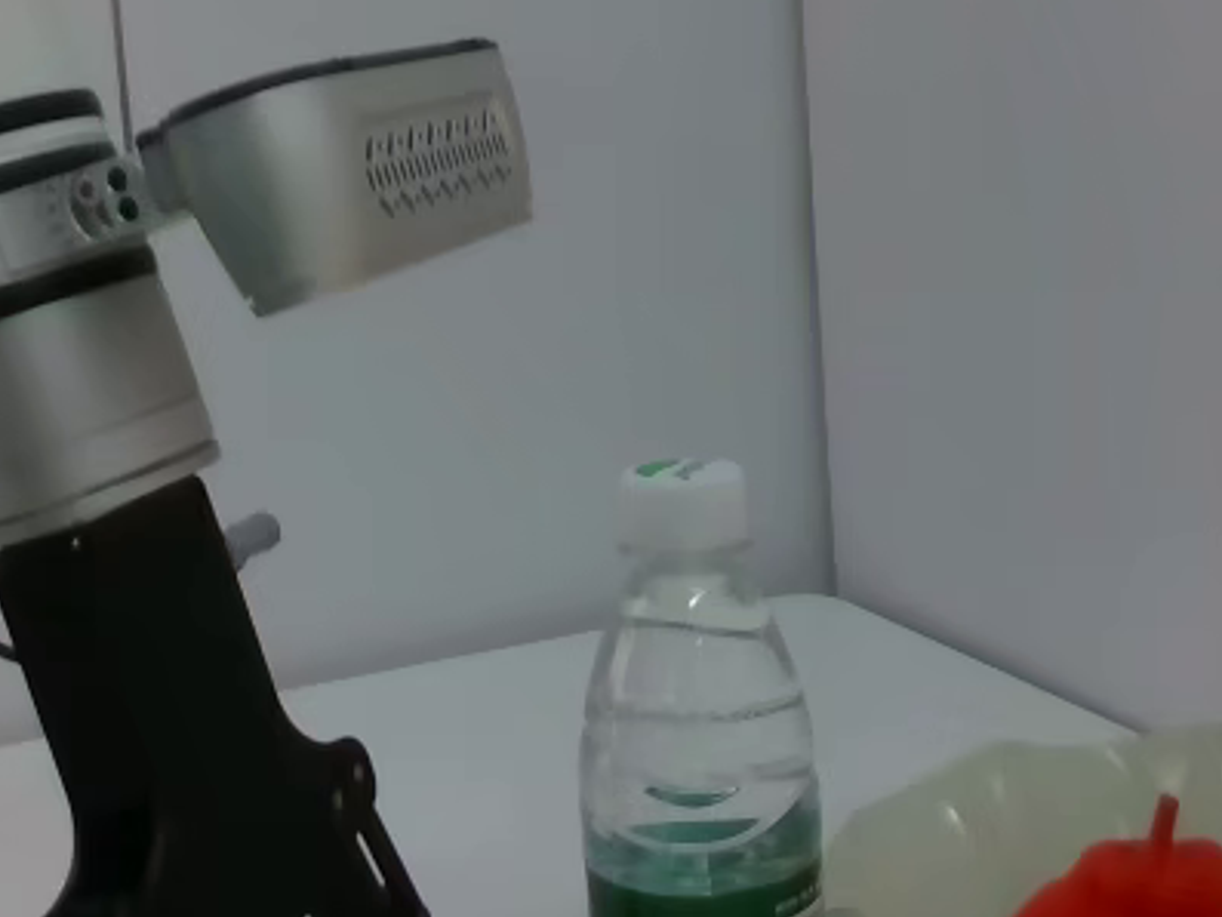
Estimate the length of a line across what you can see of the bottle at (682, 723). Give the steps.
Physical size: about 5.6 cm
Edge pixels: (583, 727), (807, 718)
Size in pixels = sqrt((807 - 583)^2 + (727 - 718)^2) = 224 px
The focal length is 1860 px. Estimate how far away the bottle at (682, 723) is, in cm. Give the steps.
Depth = focal length * physical size / size in pixels = 1860 * 5.6 / 224 = 46.5 cm
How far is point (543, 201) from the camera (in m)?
0.93
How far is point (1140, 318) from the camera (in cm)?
73.6
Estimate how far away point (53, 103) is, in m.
0.42
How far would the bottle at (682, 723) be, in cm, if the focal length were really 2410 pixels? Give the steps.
Depth = focal length * physical size / size in pixels = 2410 * 5.6 / 224 = 60.2 cm
